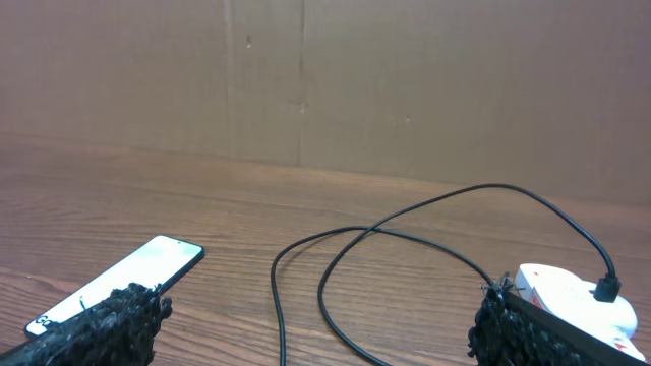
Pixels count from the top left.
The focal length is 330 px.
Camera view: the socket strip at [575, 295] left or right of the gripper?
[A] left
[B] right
B
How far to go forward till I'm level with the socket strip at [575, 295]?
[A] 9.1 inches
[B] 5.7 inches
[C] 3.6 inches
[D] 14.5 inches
B
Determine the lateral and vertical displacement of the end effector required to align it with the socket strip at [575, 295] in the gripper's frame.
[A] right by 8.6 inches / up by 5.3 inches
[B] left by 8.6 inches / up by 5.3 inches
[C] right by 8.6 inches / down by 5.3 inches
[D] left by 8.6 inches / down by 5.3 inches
C
